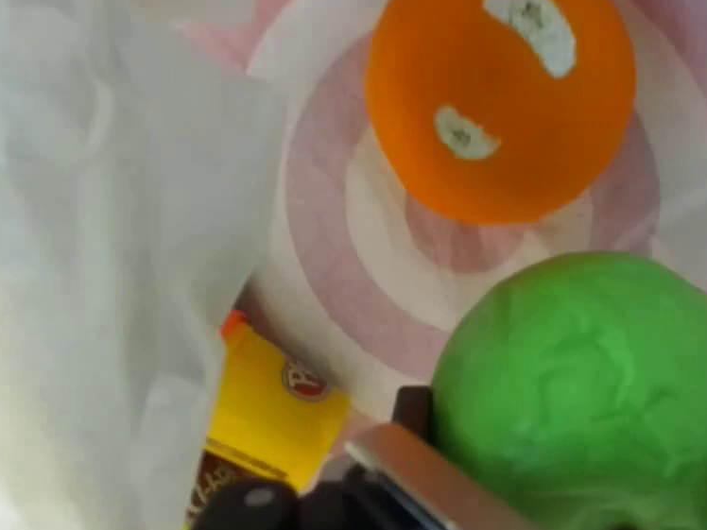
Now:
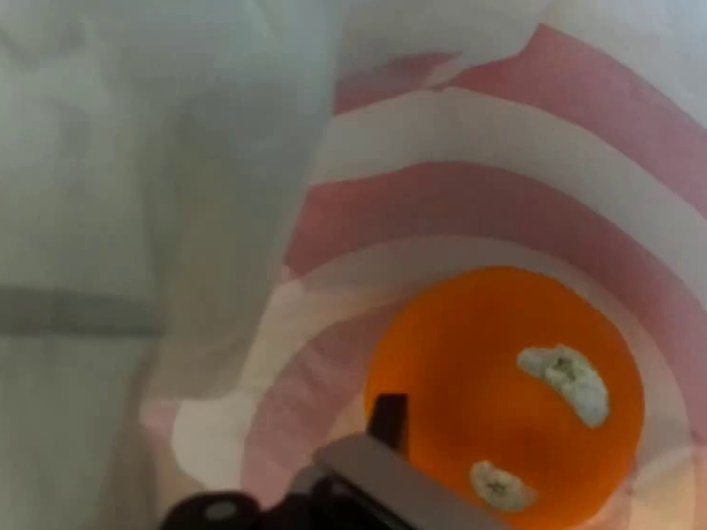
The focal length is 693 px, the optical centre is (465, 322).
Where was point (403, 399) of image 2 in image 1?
on the gripper
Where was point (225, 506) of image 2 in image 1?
on the gripper
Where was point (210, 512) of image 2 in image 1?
on the gripper
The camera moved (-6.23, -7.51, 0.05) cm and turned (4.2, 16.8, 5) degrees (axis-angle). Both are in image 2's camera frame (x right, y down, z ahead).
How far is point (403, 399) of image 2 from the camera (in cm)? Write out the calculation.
Match in image 1: it moves with the camera, so can't triangulate
Depth ≈ 14.5 cm
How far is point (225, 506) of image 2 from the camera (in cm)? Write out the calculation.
Match in image 1: it moves with the camera, so can't triangulate
Depth ≈ 10.1 cm
